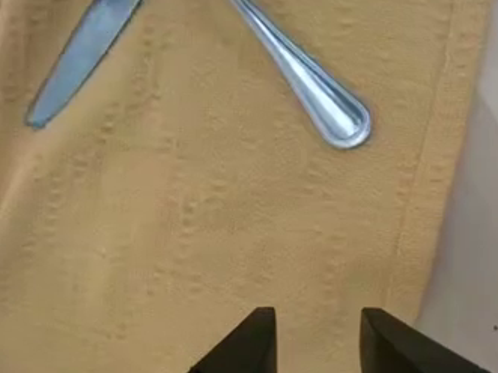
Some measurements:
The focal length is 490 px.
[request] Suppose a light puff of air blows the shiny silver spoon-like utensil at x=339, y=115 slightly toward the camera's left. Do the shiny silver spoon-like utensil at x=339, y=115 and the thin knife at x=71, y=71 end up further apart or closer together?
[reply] closer together
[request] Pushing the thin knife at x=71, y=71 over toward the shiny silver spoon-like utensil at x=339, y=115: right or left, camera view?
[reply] right
